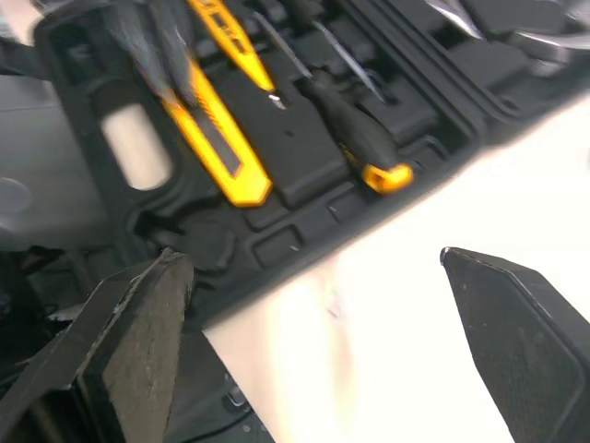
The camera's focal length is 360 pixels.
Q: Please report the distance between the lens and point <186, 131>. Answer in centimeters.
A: I'd estimate 20.2 centimeters.
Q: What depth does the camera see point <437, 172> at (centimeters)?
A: The camera is 19.0 centimeters from point <437, 172>.
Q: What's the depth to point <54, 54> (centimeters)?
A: Somewhere near 22.4 centimeters.
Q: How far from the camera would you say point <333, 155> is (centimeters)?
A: It's about 20.2 centimeters away.
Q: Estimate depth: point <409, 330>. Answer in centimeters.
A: Maybe 18.5 centimeters.
